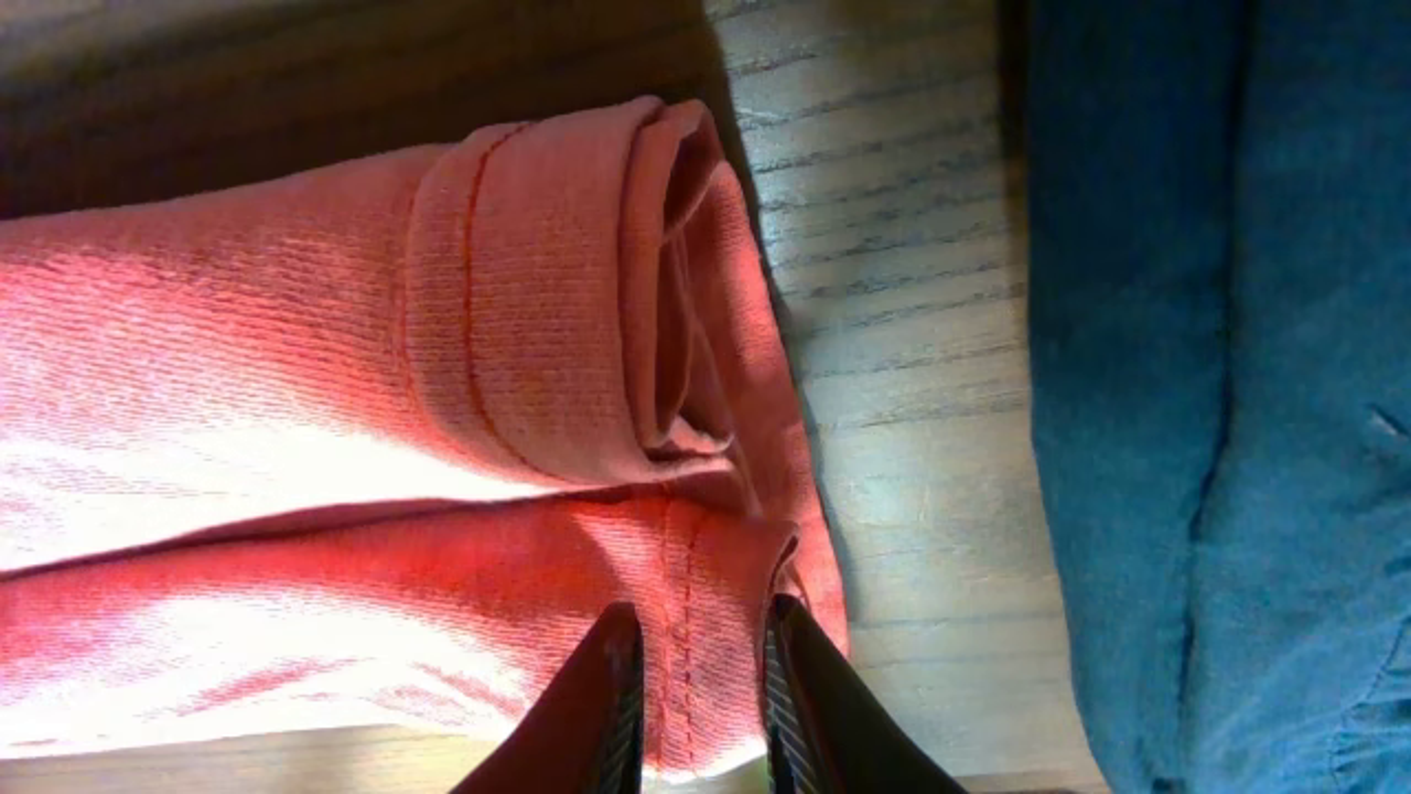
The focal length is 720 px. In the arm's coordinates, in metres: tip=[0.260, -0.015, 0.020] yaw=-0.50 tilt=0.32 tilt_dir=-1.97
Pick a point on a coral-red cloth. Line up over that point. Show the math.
Coral-red cloth: pixel (448, 323)
Where the gripper would land: (697, 656)
Offset right in the picture ≈ -0.020 m
Offset up in the picture ≈ 0.055 m
Picture right, in the arm's axes = (cos(yaw), sin(yaw)) = (cos(-0.50), sin(-0.50)) = (0.878, -0.479)
Picture up, in the arm's axes = (-sin(yaw), cos(yaw)) = (0.479, 0.878)
Move = offset right * picture right + offset up * picture up = -0.020 * (0.878, -0.479) + 0.055 * (0.479, 0.878) = (0.009, 0.058) m
Target = tip + move = (0.260, -0.015) + (0.009, 0.058) = (0.269, 0.043) m
Distance to move = sqrt(0.009^2 + 0.058^2) = 0.059 m
Lined up already (within 0.02 m)? 0.059 >= 0.02, so no
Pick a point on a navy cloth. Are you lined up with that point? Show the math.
Navy cloth: pixel (1222, 109)
Where the gripper would land: (697, 656)
Offset right in the picture ≈ 0.038 m
Offset up in the picture ≈ 0.070 m
Picture right, in the arm's axes = (cos(yaw), sin(yaw)) = (cos(-0.50), sin(-0.50)) = (0.878, -0.479)
Picture up, in the arm's axes = (-sin(yaw), cos(yaw)) = (0.479, 0.878)
Move = offset right * picture right + offset up * picture up = 0.038 * (0.878, -0.479) + 0.070 * (0.479, 0.878) = (0.067, 0.043) m
Target = tip + move = (0.260, -0.015) + (0.067, 0.043) = (0.327, 0.028) m
Distance to move = sqrt(0.067^2 + 0.043^2) = 0.080 m
Lined up (within 0.02 m)? 0.080 >= 0.02, so no
